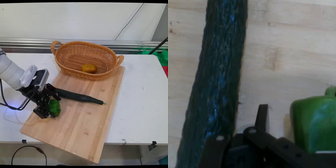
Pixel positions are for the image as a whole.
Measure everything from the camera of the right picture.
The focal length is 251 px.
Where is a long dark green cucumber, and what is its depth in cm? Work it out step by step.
Location: (218, 72)
Edge pixels: (198, 65), (240, 73)
Apparent span = √((240 - 198)² + (73 - 65)²) = 43 px
Real span ≈ 3.3 cm
Distance from the camera = focal length × real span / apparent span = 251 × 3.3 / 43 = 19.3 cm
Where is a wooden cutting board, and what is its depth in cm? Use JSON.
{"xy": [330, 31], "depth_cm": 22.7}
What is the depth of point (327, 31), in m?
0.23
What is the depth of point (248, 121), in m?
0.21
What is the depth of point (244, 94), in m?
0.22
